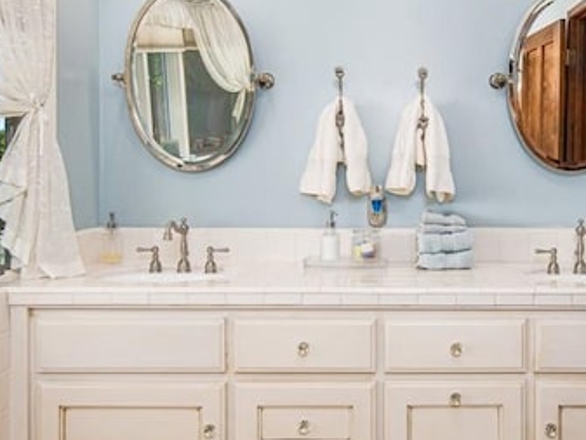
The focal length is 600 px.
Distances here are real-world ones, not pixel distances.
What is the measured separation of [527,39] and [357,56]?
0.65m

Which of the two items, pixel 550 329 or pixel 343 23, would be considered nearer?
pixel 550 329

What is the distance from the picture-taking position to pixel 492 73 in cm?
220

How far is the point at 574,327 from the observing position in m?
1.67

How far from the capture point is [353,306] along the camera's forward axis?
1759mm

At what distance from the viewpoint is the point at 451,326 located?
5.64 ft

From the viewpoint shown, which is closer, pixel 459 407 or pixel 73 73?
pixel 459 407

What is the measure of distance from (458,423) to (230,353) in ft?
2.26

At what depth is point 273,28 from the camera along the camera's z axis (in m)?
2.32

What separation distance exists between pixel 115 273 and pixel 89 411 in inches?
19.1

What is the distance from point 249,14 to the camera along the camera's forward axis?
7.63 feet

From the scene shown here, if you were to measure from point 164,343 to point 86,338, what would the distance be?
0.23 meters

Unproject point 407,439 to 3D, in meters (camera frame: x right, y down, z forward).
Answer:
(0.34, 0.63, 1.75)

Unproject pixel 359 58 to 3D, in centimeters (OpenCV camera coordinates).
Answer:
(25, -62, 227)

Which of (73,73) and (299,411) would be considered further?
(73,73)

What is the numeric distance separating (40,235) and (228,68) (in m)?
0.87

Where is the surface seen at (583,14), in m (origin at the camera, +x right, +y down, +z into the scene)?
(1.10, -0.78, 2.13)

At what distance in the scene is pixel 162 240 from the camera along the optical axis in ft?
7.87

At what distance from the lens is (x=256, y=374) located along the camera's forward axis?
70.9 inches

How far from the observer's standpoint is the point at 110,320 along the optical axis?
6.10 feet

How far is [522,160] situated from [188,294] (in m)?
1.31
